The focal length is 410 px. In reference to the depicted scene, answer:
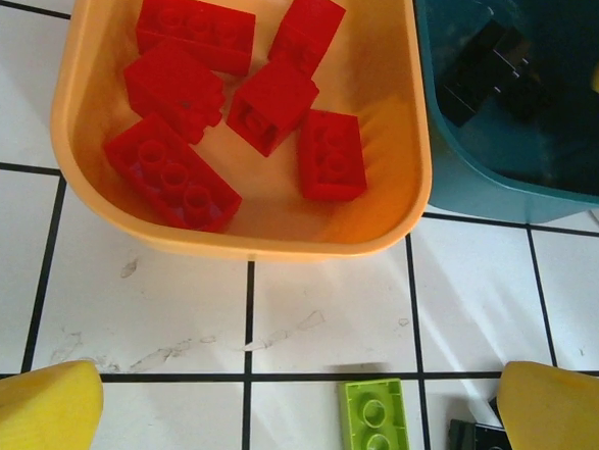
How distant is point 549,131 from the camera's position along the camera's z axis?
1.036 ft

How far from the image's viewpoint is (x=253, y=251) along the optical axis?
6.08 inches

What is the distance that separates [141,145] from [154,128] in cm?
1.2

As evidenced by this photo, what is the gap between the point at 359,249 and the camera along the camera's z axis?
168 mm

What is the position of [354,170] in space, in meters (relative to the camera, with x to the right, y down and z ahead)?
(0.031, -0.030, 0.230)

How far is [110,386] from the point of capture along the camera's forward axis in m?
0.181

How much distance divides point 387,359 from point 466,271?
8.2 cm

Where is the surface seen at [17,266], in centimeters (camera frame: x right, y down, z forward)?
(-13.3, 2.0, 18.6)

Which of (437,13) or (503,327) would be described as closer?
(503,327)

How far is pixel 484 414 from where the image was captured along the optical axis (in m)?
0.232

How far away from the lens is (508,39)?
0.849ft

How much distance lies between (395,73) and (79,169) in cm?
16.9

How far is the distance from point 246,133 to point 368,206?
0.082 m

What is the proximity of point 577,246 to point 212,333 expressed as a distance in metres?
0.269

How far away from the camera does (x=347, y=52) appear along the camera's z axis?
11.04 inches

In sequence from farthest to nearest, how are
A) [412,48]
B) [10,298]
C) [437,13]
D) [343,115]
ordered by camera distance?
1. [437,13]
2. [343,115]
3. [412,48]
4. [10,298]

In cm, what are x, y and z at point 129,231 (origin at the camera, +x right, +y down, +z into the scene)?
(-6.1, 0.2, 14.3)

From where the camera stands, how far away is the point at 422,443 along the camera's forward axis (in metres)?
0.216

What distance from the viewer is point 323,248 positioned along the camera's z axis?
6.41 inches

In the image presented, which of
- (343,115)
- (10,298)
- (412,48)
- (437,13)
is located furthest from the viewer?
(437,13)

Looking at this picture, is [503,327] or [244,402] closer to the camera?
[244,402]

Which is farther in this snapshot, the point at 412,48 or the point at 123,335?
the point at 412,48

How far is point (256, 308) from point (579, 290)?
23.2 cm
